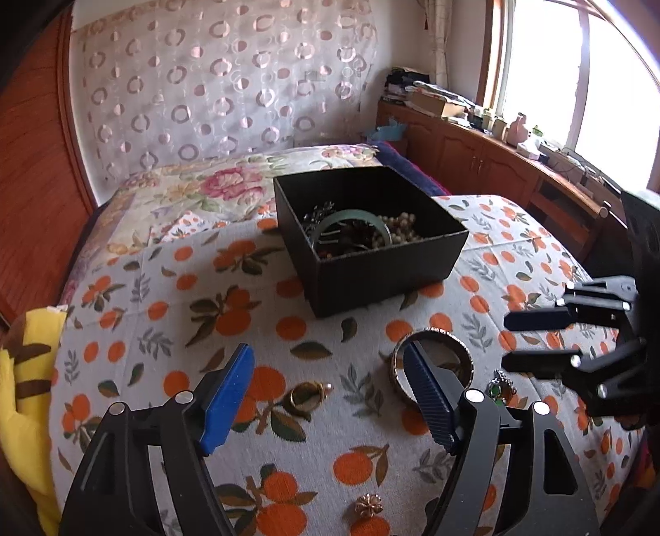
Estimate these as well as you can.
Tell me which of the surface at (x=411, y=253) and the surface at (x=263, y=108) is more distant from the lens. surface at (x=263, y=108)
Estimate how far from the lens the surface at (x=250, y=125) is. I need it in cm. Just the number. 159.9
Estimate how far the surface at (x=319, y=442) lies from the surface at (x=263, y=108) in the physical scene. I need it in cm. Just the number. 204.4
Is the camera closer to the surface at (x=251, y=463) than to the surface at (x=118, y=287)? Write 1 for yes and 0 for no. 1
Of the surface at (x=319, y=442) and the surface at (x=152, y=281), which sits deeper in the scene? surface at (x=152, y=281)
Estimate the real-world distance between the surface at (x=152, y=281) and the surface at (x=411, y=253). I need it in cm. Just the number. 22.7
